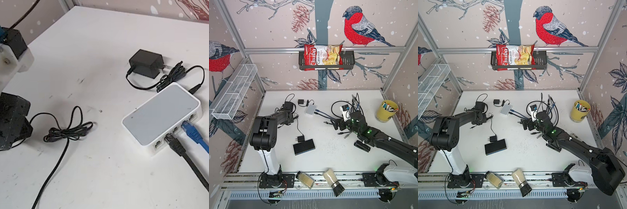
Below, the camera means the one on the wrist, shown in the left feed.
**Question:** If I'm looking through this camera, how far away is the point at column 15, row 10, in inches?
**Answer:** 30.0

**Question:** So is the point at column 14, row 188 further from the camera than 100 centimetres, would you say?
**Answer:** No.

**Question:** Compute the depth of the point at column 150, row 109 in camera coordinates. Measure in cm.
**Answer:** 37.9

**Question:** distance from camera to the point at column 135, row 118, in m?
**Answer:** 0.379

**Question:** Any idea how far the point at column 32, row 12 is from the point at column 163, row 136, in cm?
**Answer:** 56.5

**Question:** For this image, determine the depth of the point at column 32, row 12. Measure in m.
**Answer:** 0.788

